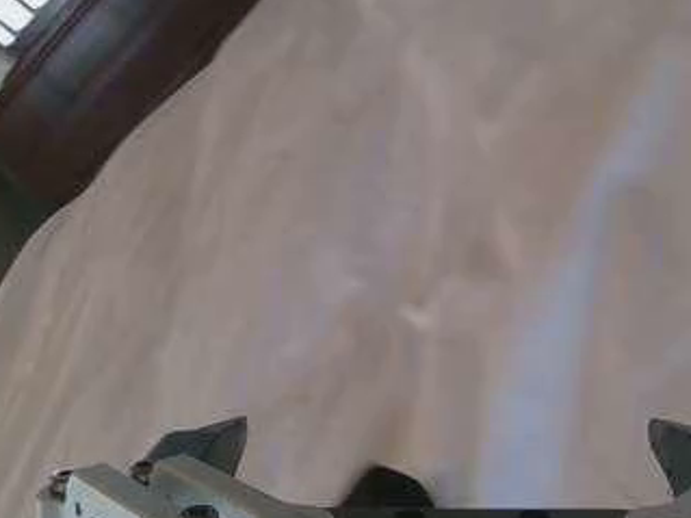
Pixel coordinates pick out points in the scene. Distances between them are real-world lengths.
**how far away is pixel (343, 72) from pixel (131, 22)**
The distance is about 237.8 centimeters.

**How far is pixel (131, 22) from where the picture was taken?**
Somewhere near 294.8 centimeters.

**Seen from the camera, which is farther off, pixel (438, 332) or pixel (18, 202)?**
My answer is pixel (18, 202).

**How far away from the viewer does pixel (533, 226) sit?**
The camera is 39.9 centimeters from pixel (533, 226).

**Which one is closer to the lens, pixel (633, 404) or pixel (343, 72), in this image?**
Should be pixel (633, 404).

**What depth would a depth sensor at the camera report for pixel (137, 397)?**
I'd say 65.0 centimeters.

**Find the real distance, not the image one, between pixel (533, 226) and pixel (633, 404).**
Close to 13.3 centimeters.

